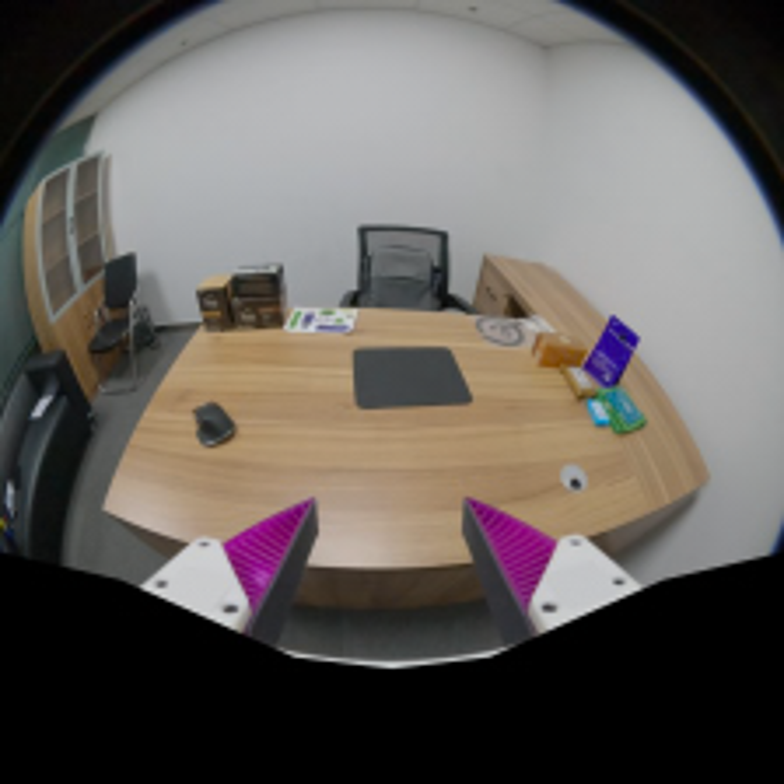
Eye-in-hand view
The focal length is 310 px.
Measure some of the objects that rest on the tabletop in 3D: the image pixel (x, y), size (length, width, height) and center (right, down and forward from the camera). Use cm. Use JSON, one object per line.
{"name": "black computer mouse", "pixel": [215, 425], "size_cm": [9.2, 6.7, 4.2], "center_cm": [-34.7, 6.8, 51.8]}

